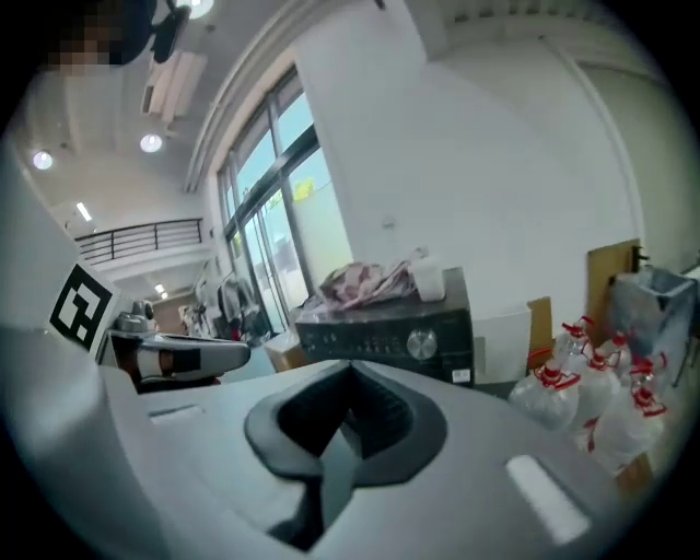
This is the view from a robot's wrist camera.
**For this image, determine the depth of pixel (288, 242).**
229.8 centimeters.

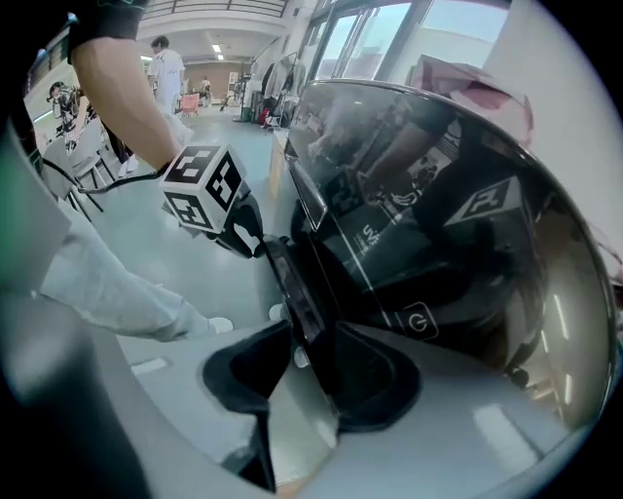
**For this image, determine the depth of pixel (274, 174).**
113.5 centimeters.

